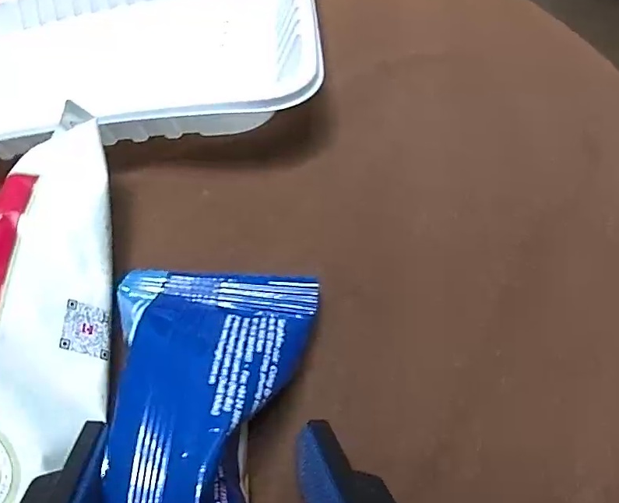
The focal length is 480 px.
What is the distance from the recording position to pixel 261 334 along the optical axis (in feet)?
0.409

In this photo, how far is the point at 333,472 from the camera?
9.1cm

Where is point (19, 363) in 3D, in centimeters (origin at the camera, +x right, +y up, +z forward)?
(-7.9, -3.0, 11.0)

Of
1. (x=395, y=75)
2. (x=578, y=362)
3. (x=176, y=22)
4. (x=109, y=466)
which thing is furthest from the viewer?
(x=176, y=22)

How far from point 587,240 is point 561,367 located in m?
0.059

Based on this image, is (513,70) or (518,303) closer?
(518,303)

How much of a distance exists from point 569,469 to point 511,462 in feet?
0.069

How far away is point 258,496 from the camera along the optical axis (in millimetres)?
118

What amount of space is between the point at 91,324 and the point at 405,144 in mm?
145

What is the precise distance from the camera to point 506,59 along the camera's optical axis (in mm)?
249

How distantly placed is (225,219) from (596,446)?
153mm

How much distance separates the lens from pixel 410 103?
8.61 inches

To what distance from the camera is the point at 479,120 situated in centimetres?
21.2

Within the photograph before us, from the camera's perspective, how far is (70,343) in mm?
123

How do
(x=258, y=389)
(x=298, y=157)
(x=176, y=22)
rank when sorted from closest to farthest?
(x=258, y=389) → (x=298, y=157) → (x=176, y=22)

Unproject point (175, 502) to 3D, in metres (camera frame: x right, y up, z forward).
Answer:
(-0.027, -0.054, 0.090)

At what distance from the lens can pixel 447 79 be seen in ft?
0.762

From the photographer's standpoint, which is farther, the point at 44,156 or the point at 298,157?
the point at 298,157

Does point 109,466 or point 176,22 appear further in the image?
point 176,22

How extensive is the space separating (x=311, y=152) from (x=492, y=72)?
12.5cm

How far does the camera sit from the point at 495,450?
125mm

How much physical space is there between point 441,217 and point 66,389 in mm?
141

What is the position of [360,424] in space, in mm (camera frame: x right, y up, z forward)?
(16, -49, 131)
